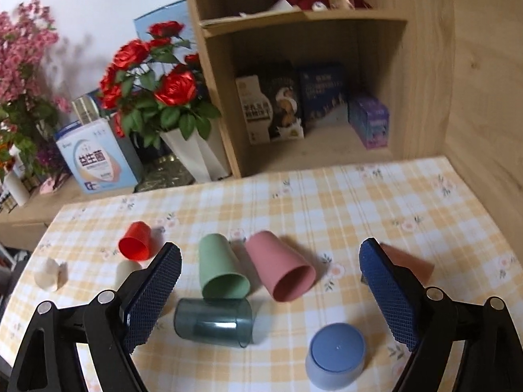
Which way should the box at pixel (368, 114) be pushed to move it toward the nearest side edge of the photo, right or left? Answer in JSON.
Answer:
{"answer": "right"}
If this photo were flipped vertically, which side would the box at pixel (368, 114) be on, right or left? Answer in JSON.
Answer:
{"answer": "right"}
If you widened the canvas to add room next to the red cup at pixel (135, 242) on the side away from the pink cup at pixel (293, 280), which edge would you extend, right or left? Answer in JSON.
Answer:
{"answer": "left"}
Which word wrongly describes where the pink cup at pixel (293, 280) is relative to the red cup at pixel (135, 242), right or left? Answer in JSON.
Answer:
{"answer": "left"}
